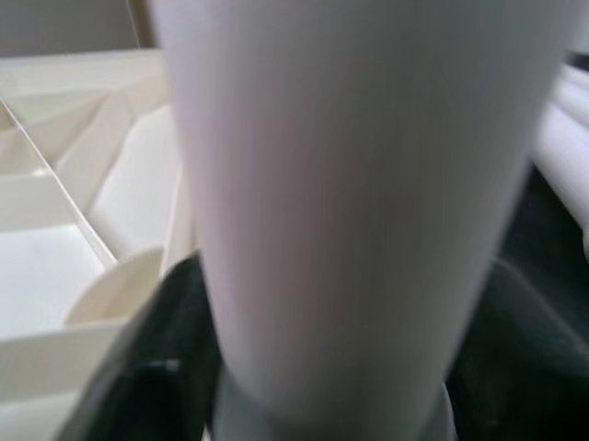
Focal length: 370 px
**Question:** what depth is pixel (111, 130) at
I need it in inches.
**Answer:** Approximately 11.4 inches.

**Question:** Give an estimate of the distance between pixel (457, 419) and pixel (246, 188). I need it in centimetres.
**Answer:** roughly 5.4 centimetres

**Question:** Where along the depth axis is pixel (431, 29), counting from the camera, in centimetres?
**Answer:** The camera is 4.0 centimetres from pixel (431, 29).

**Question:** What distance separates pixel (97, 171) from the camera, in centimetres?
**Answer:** Looks like 24.4 centimetres.

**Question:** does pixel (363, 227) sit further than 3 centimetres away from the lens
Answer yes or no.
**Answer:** yes

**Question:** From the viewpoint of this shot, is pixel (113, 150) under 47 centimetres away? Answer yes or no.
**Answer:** yes

